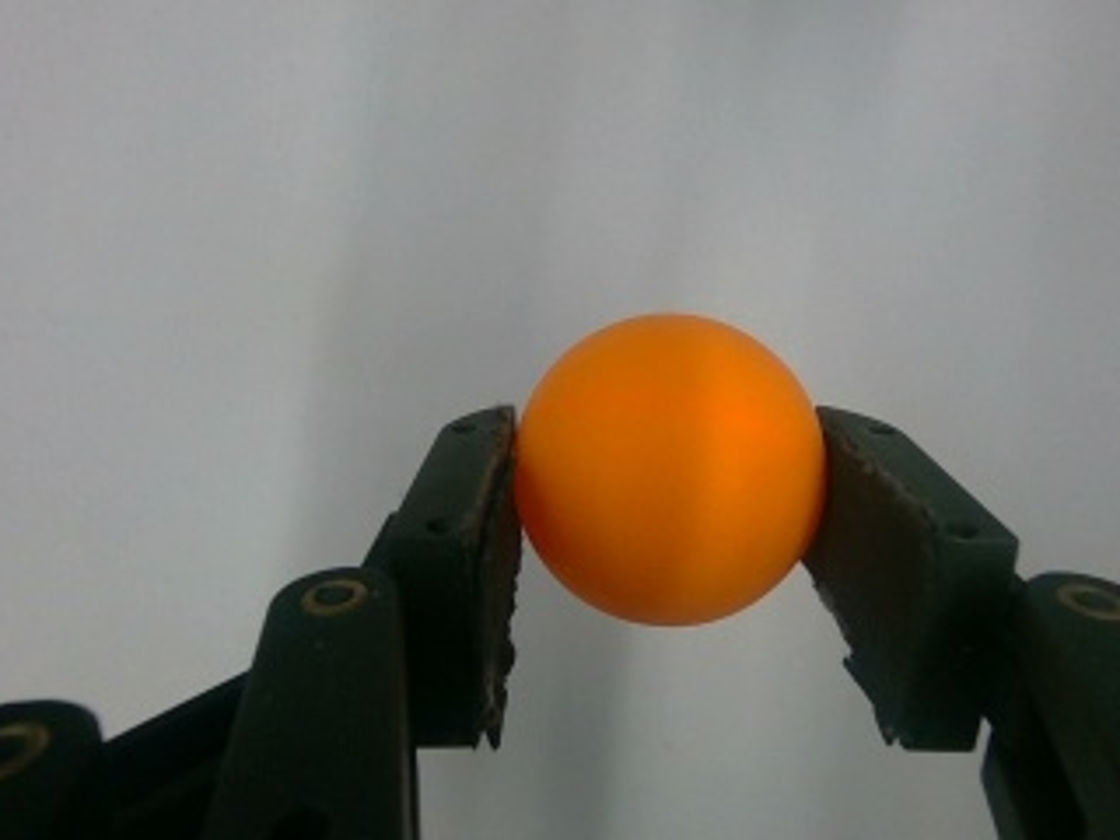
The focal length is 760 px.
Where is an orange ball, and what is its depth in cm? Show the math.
Location: (666, 435)
Edges: (516, 470), (824, 470)
Span in pixels = 824 − 516 = 308 px
True span ≈ 3.4 cm
Depth = focal length × true span ÷ span in pixels = 760 × 3.4 ÷ 308 = 8.4 cm
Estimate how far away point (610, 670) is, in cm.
21.6
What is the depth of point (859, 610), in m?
0.078
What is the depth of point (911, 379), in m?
0.209
